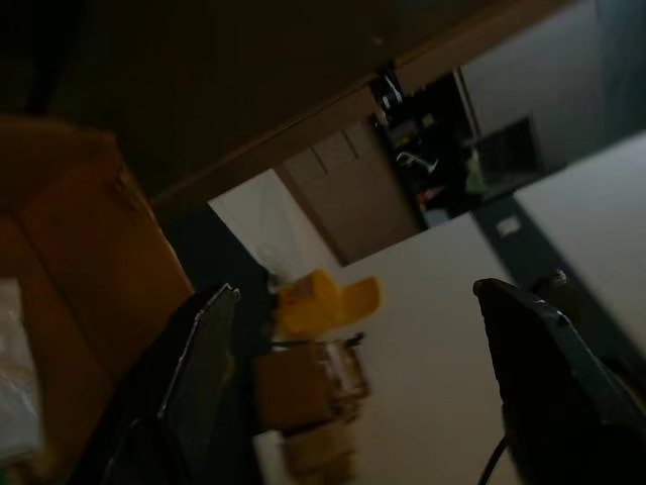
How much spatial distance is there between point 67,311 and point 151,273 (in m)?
0.114

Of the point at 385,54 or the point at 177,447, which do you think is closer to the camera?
the point at 177,447

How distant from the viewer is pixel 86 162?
42.5 centimetres

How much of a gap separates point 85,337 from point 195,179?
0.332 m

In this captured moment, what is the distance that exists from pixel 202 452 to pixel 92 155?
42.5cm

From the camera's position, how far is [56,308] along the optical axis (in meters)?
0.450

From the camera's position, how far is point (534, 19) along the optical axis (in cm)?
68.1

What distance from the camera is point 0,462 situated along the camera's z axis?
33.3 centimetres

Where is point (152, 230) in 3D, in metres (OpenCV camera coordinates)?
(-0.185, -0.011, 0.436)

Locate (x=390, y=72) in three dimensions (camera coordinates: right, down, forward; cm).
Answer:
(10.4, -27.9, 67.7)

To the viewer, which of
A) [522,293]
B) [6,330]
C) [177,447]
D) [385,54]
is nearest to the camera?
[177,447]

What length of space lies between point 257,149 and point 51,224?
1.114ft

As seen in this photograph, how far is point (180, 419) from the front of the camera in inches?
2.66

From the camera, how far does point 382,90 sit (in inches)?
27.18

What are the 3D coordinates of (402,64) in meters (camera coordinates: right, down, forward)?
(0.125, -0.294, 0.680)

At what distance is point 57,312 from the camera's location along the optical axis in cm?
44.9

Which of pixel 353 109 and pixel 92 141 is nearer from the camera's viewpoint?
pixel 92 141

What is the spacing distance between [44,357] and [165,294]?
0.429 feet

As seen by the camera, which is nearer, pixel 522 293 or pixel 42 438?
pixel 522 293

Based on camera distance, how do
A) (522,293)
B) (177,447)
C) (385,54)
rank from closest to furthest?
(177,447)
(522,293)
(385,54)

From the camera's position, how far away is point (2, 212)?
1.437 ft

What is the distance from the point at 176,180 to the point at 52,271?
292mm

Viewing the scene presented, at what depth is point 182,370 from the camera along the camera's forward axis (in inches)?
2.82
